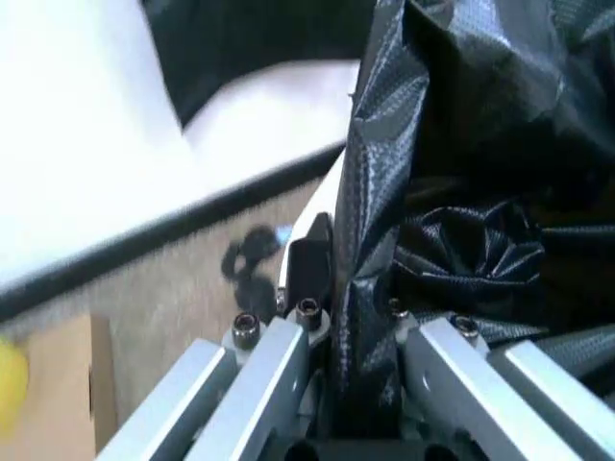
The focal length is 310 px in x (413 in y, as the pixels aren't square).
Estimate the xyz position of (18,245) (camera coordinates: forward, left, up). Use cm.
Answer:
(42.0, 39.5, -1.3)

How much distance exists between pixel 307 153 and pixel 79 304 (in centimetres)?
42.0

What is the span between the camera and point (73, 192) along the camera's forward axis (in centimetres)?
41.2

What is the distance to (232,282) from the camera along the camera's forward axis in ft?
1.755

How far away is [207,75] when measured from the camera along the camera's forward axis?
1.212 ft

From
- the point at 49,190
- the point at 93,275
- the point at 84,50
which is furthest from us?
the point at 93,275

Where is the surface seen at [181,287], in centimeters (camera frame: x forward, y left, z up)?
(52.6, 21.4, -7.0)

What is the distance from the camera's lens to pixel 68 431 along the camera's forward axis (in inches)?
14.67

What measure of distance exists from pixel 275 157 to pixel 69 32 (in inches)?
11.58

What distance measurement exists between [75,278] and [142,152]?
0.683 feet

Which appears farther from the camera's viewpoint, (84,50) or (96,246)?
(96,246)

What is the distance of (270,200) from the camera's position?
60.0 centimetres

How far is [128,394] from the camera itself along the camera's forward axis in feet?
1.467

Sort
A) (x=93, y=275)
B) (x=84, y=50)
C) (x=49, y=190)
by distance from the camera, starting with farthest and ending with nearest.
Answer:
(x=93, y=275)
(x=49, y=190)
(x=84, y=50)

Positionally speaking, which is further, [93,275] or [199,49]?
[93,275]

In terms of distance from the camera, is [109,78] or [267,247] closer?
[109,78]

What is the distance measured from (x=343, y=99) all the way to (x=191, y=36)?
26.7 centimetres

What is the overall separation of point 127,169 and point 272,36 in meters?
0.240

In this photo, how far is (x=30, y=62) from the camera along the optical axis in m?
0.318

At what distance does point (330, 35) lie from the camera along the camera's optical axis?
16.37 inches

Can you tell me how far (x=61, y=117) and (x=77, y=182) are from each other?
73 mm

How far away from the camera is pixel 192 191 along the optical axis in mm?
498

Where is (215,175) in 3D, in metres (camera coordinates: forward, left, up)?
(0.501, 0.147, 0.069)
